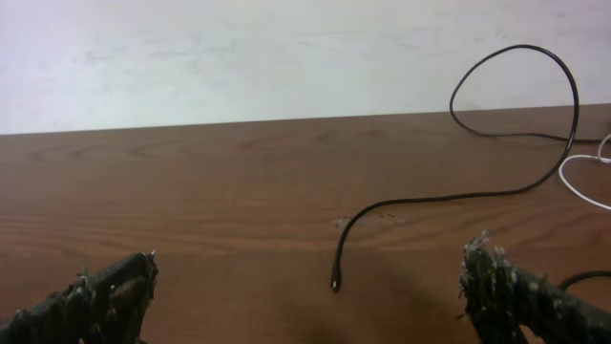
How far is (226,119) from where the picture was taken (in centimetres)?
62.4

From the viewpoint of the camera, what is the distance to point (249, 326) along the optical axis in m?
0.256

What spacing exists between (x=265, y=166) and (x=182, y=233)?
16.0cm

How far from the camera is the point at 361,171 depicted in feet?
1.443

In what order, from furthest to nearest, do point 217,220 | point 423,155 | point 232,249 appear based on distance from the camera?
point 423,155
point 217,220
point 232,249

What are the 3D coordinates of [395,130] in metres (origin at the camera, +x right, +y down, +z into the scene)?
(0.162, -0.070, 0.540)

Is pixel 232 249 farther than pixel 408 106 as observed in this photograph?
No

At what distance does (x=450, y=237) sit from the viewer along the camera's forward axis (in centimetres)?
32.2

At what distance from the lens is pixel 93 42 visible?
1.821 ft

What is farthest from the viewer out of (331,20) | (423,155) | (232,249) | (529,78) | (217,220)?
(529,78)

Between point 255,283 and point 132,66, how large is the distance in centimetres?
49.6

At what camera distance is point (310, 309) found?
26.5 cm

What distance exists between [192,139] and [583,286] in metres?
0.563

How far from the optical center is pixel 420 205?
1.208 ft

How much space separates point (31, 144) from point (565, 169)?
906 millimetres

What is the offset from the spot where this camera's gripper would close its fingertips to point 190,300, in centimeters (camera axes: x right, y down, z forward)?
(-10.2, 8.4, 18.7)

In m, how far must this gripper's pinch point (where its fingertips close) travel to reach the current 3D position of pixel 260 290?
0.209

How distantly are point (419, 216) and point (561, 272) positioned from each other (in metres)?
0.132

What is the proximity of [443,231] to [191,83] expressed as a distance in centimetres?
50.1

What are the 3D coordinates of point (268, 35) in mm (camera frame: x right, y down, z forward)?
(-59, -235, 538)

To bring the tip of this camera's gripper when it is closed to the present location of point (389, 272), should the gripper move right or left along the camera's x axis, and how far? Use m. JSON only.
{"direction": "right", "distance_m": 0.081}

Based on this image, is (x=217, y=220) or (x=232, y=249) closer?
(x=232, y=249)

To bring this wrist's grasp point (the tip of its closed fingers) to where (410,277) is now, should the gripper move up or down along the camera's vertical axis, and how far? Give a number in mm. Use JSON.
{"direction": "down", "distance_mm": 64}

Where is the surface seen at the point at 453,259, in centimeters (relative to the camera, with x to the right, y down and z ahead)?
(14.6, 8.6, 29.8)

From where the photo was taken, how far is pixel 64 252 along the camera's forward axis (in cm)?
34.6

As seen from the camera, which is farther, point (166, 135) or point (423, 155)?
point (166, 135)

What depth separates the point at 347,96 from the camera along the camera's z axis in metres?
0.588
